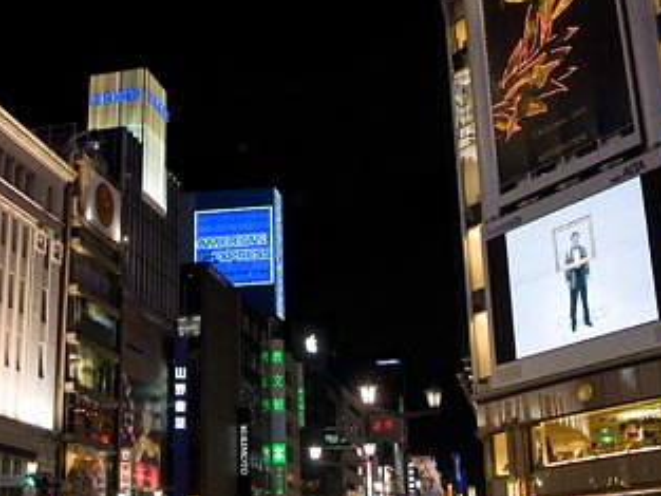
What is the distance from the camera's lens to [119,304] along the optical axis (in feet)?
259

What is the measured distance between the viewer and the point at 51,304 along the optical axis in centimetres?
6828

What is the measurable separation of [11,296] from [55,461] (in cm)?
1194

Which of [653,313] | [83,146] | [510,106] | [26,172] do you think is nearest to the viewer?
[653,313]

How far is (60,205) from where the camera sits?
70.9 m

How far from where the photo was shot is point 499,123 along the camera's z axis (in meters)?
51.4

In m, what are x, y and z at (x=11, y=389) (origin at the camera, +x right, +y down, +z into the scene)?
(-20.06, 8.90, 61.10)

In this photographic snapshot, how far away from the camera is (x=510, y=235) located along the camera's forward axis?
49.3m

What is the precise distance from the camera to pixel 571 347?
4519cm

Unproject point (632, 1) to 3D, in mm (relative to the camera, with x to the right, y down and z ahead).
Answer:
(13624, -11138, 44921)

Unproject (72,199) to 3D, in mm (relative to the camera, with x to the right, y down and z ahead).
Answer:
(-19106, -3587, 72496)

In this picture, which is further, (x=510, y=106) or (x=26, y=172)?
(x=26, y=172)

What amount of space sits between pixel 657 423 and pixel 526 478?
7.58 metres

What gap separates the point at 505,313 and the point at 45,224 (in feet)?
113

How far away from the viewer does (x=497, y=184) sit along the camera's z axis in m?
51.2

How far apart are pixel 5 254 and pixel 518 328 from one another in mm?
33163

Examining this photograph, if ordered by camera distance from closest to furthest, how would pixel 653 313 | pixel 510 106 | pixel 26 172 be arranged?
pixel 653 313
pixel 510 106
pixel 26 172

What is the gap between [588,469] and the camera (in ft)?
146

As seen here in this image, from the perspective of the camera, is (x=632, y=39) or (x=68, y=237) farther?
(x=68, y=237)

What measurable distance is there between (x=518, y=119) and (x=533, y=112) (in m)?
1.14

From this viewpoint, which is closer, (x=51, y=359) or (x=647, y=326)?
(x=647, y=326)

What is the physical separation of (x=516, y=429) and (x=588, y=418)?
173 inches

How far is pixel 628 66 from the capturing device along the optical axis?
44236mm
